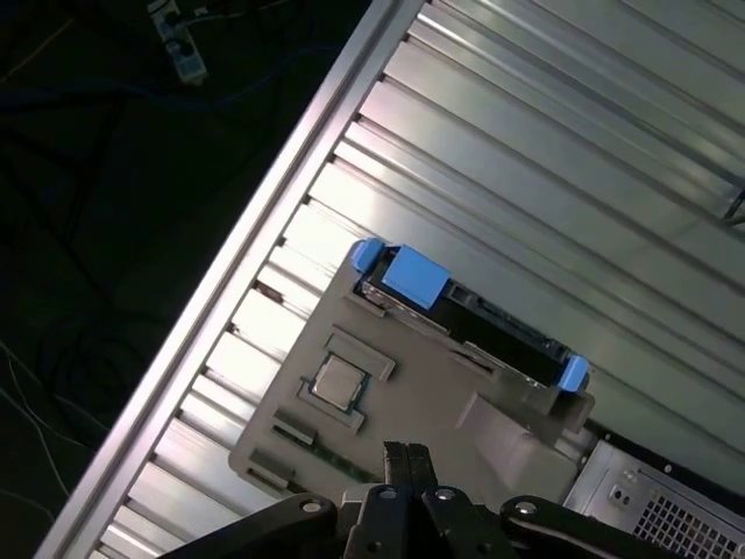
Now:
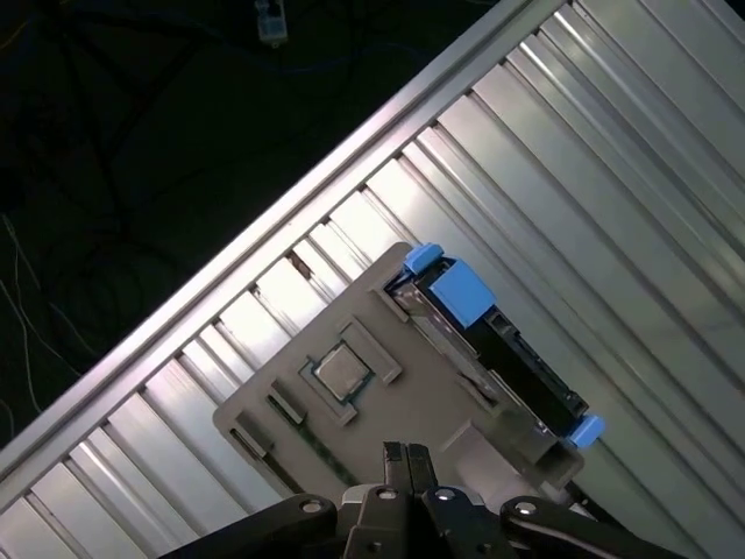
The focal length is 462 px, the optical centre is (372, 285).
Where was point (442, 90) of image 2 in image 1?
[356, 81]
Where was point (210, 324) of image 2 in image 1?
[199, 374]
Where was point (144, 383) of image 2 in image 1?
[154, 450]
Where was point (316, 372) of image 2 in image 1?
[313, 390]
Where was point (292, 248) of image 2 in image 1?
[256, 278]
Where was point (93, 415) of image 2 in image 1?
[113, 494]
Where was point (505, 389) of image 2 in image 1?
[485, 356]
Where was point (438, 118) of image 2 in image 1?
[359, 110]
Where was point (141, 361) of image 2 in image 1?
[145, 428]
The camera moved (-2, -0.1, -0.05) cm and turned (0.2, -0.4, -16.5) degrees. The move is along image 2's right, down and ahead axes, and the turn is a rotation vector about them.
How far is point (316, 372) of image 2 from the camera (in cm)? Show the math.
Match in image 1: (313, 390)
Lens distortion: small
With the camera's turn undone = (313, 390) rotated by (-0.2, 0.4, 16.5) degrees = (289, 371)
Parallax in x = 289 - 316 = -27 px
Pixels from centre = 289 - 372 = -83 px
Depth = (focal length * move right - pixels from centre * move ahead) / parallax = (462 * (-2) - (-83) * (-0.05)) / (-27) = (-924 - 4.15) / (-27) = -928.15 / (-27) = 34.4 cm
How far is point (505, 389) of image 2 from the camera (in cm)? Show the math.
Match in image 1: (485, 356)
Lens distortion: small
With the camera's turn undone = (485, 356) rotated by (-0.2, 0.4, 16.5) degrees = (463, 387)
Parallax in x = 463 - 505 = -42 px
Pixels from centre = 463 - 372 = 91 px
Depth = (focal length * move right - pixels from centre * move ahead) / parallax = (462 * (-2) - 91 * (-0.05)) / (-42) = (-924 - (-4.55)) / (-42) = -919.45 / (-42) = 21.9 cm
